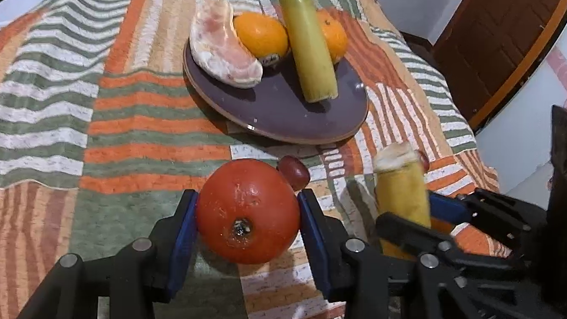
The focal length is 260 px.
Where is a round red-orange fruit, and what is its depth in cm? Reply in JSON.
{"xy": [248, 211], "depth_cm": 9.5}
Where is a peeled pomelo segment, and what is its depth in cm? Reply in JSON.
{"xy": [221, 46], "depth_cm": 22.0}
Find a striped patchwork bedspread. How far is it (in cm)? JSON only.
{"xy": [38, 95], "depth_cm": 17.5}
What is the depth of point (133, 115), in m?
0.19
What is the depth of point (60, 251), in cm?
11.2
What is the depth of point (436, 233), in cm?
10.6
